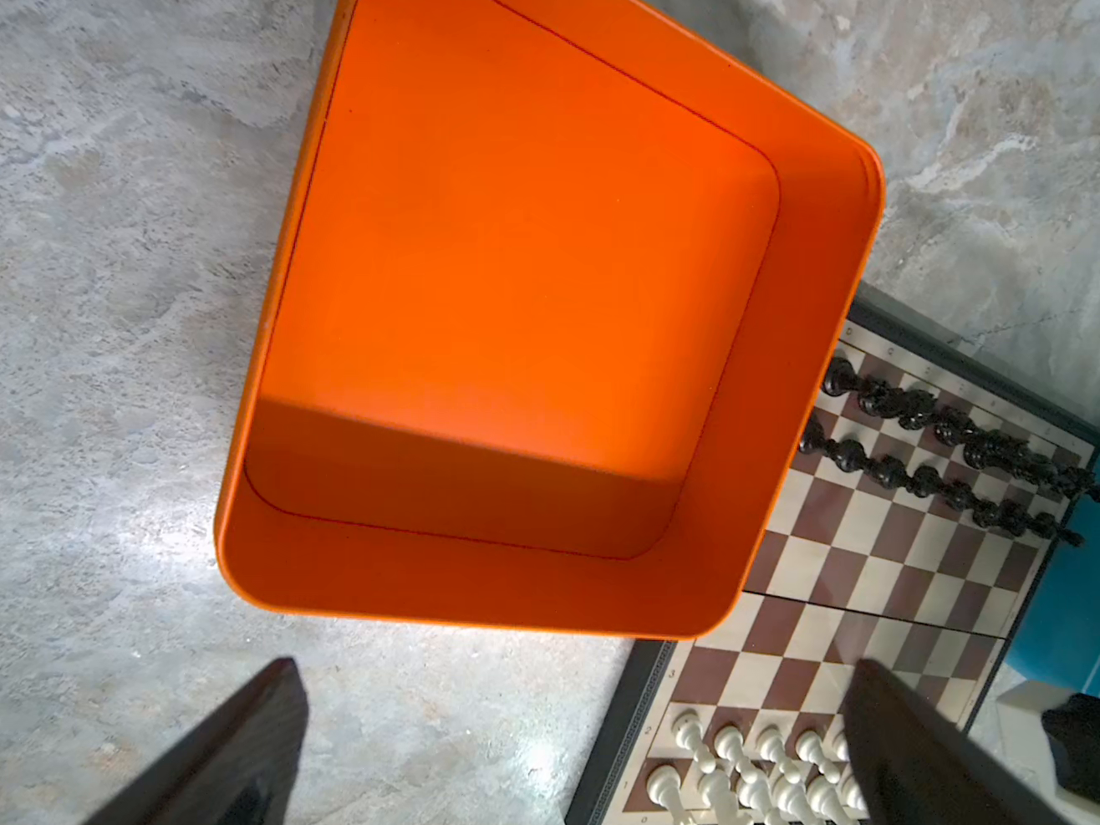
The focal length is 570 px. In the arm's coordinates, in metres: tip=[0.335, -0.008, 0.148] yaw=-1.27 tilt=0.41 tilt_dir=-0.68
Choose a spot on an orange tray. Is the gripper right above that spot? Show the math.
Orange tray: at (577, 238)
Spot straight below the gripper: (445, 418)
Error right in the image ≈ 0.054 m
Error up in the image ≈ 0.064 m
Image right, in the arm's axes = (cos(yaw), sin(yaw)) = (cos(-1.27), sin(-1.27)) = (0.296, -0.955)
Image up, in the arm's axes = (-sin(yaw), cos(yaw)) = (0.955, 0.296)
Move = error right × image right + error up × image up = 0.054 × (0.296, -0.955) + 0.064 × (0.955, 0.296) = (0.077, -0.033) m
Target = tip + move = (0.335, -0.008) + (0.077, -0.033) = (0.412, -0.041) m
Distance to move = √(0.077² + (-0.033)²) = 0.084 m
Lined up (within 0.02 m)? 0.084 ≥ 0.02, so no
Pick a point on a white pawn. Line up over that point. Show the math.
White pawn: at (688, 726)
Spot straight below the gripper: (445, 418)
Error right in the image ≈ 0.110 m
Error up in the image ≈ -0.162 m
Image right, in the arm's axes = (cos(yaw), sin(yaw)) = (cos(-1.27), sin(-1.27)) = (0.296, -0.955)
Image up, in the arm's axes = (-sin(yaw), cos(yaw)) = (0.955, 0.296)
Move = error right × image right + error up × image up = 0.110 × (0.296, -0.955) + (-0.162) × (0.955, 0.296) = (-0.122, -0.153) m
Target = tip + move = (0.335, -0.008) + (-0.122, -0.153) = (0.213, -0.161) m
Distance to move = √((-0.122)² + (-0.153)²) = 0.196 m
Lined up already (within 0.02 m)? 0.196 ≥ 0.02, so no
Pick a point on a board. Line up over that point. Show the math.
Board: at (883, 580)
Spot straight below the gripper: (445, 418)
Error right in the image ≈ 0.237 m
Error up in the image ≈ -0.116 m
Image right, in the arm's axes = (cos(yaw), sin(yaw)) = (cos(-1.27), sin(-1.27)) = (0.296, -0.955)
Image up, in the arm's axes = (-sin(yaw), cos(yaw)) = (0.955, 0.296)
Move = error right × image right + error up × image up = 0.237 × (0.296, -0.955) + (-0.116) × (0.955, 0.296) = (-0.041, -0.261) m
Target = tip + move = (0.335, -0.008) + (-0.041, -0.261) = (0.294, -0.269) m
Distance to move = √((-0.041)² + (-0.261)²) = 0.264 m
Lined up already (within 0.02 m)? 0.264 ≥ 0.02, so no
